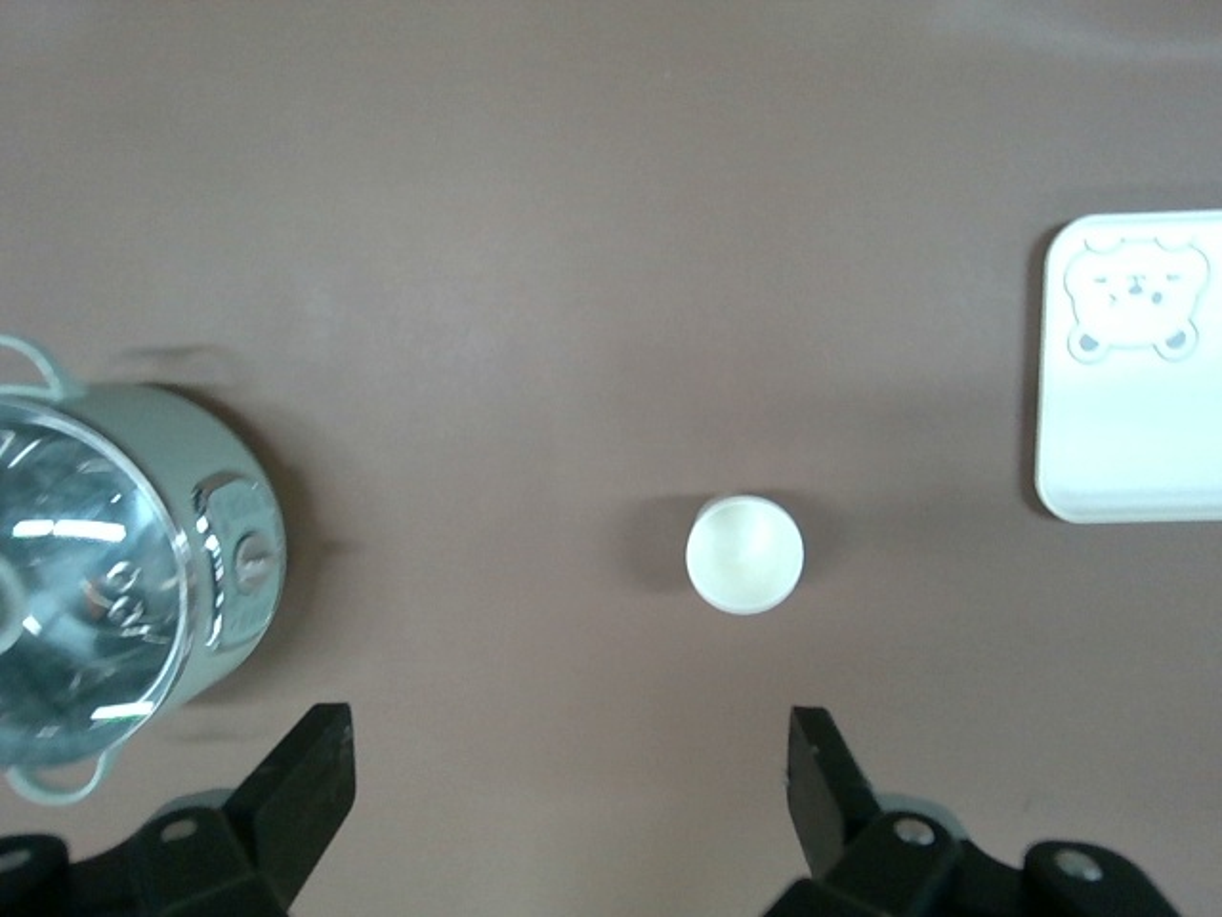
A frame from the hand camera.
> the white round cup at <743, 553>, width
7.7 cm
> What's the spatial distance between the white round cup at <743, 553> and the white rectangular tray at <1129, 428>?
31.6 cm
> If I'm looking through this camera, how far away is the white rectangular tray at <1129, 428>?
54.7 cm
